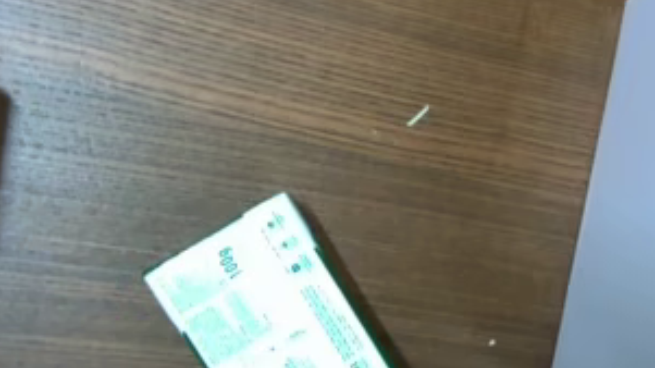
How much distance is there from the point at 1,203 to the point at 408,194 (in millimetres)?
148

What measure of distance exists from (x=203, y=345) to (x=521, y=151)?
0.146 meters

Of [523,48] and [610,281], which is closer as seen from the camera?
[610,281]

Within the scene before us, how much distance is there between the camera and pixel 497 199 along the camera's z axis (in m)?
0.288

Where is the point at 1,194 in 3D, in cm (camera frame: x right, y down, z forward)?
(-11.5, 0.5, 28.1)

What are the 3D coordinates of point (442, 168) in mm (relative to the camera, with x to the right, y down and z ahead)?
(48, -6, 288)

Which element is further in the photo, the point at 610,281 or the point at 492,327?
the point at 492,327

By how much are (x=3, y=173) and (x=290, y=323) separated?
0.387 ft

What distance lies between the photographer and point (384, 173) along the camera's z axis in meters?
0.287

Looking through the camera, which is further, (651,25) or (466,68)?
(466,68)

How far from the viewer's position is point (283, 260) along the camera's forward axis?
0.836ft

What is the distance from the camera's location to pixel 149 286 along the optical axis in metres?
0.280

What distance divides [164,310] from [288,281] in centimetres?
5.5

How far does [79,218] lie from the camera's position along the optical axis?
0.281m

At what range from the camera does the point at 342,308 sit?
0.255 metres

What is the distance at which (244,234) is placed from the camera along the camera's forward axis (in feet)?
0.836

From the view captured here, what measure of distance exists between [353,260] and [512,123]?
0.087 m

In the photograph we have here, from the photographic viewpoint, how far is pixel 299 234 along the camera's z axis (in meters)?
0.256

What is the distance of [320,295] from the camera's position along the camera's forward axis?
25.5cm

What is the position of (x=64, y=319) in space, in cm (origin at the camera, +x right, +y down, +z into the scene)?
(-9.4, 5.0, 27.8)
